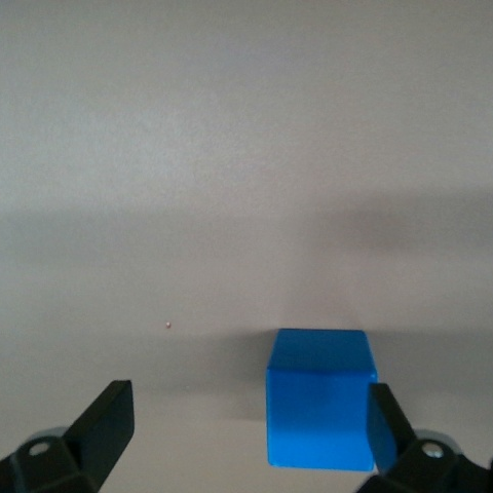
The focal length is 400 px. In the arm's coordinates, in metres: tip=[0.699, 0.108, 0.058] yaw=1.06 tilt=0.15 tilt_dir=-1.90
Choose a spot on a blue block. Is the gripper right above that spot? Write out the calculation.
Blue block: pixel (320, 370)
Spot straight below the gripper: (259, 381)
Error right in the image ≈ 0.027 m
Error up in the image ≈ 0.006 m
Image right, in the arm's axes = (cos(yaw), sin(yaw)) = (cos(1.06), sin(1.06)) = (0.489, 0.872)
Image up, in the arm's axes = (-sin(yaw), cos(yaw)) = (-0.872, 0.489)
Move = error right × image right + error up × image up = 0.027 × (0.489, 0.872) + 0.006 × (-0.872, 0.489) = (0.008, 0.026) m
New position = tip + move = (0.699, 0.108) + (0.008, 0.026) = (0.707, 0.134) m
Distance to move = √(0.008² + 0.026²) = 0.027 m
Lined up (within 0.02 m)? 0.027 ≥ 0.02, so no
